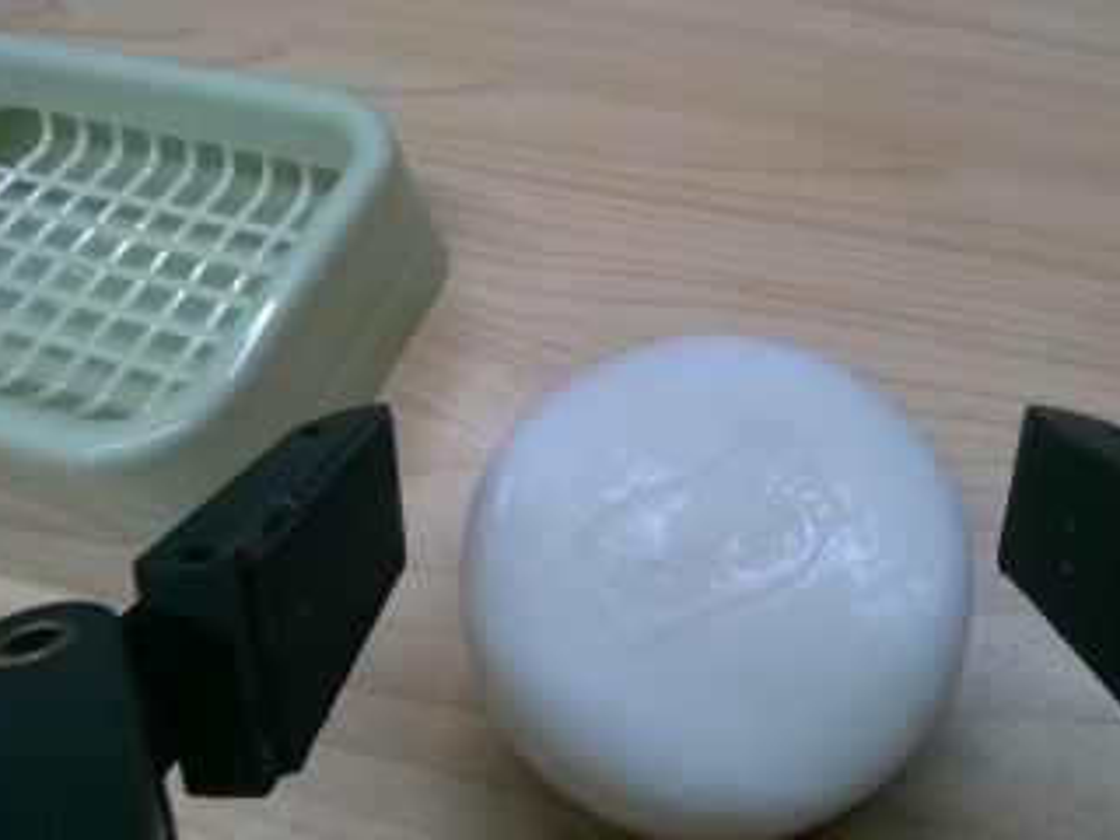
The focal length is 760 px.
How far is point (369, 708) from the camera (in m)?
0.120
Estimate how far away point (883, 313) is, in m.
0.153
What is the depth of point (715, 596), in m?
0.089
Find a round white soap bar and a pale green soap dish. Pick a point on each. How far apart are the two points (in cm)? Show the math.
Round white soap bar: pixel (715, 579), depth ~ 8.9 cm
Pale green soap dish: pixel (124, 264), depth ~ 15.1 cm
Difference across the image ~ 12.3 cm
Depth difference = 15.1 - 8.9 = 6.2 cm
Total distance = sqrt(difference across the image**2 + depth difference**2) = sqrt(12.3**2 + 6.2**2) = 13.8 cm
